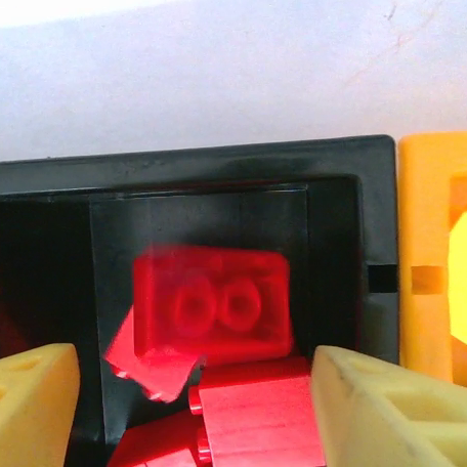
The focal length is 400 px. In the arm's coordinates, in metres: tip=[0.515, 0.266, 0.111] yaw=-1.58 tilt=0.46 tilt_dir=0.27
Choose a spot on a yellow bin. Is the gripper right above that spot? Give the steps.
Yellow bin: pixel (422, 180)
Spot straight below the gripper: (213, 313)
Error right in the image ≈ 0.054 m
Error up in the image ≈ 0.043 m
Image right, in the arm's axes = (cos(yaw), sin(yaw)) = (cos(-1.58), sin(-1.58)) = (-0.009, -1.000)
Image up, in the arm's axes = (-sin(yaw), cos(yaw)) = (1.000, -0.009)
Move = error right * image right + error up * image up = 0.054 * (-0.009, -1.000) + 0.043 * (1.000, -0.009) = (0.043, -0.054) m
New position = tip + move = (0.515, 0.266) + (0.043, -0.054) = (0.558, 0.212) m
Length of the move = sqrt(0.043^2 + (-0.054)^2) = 0.069 m
Lined up (within 0.02 m)? 0.069 >= 0.02, so no
